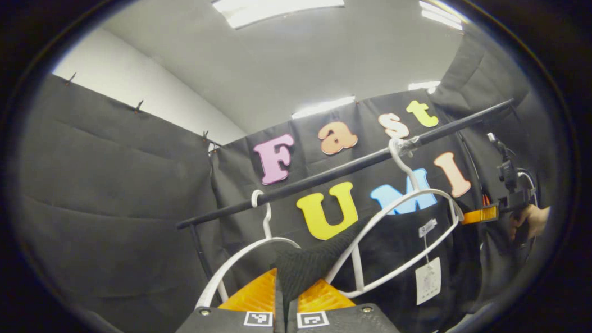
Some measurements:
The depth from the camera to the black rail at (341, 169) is 10 inches.
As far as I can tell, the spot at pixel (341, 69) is 84 inches from the camera.
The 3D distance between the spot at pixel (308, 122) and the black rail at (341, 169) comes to 42 inches.
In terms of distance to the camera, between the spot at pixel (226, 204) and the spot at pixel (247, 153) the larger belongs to the spot at pixel (247, 153).
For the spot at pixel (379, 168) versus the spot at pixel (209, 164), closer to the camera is the spot at pixel (379, 168).
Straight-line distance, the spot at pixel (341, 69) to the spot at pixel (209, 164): 87 inches.
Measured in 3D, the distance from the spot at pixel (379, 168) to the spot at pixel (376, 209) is 11 inches.
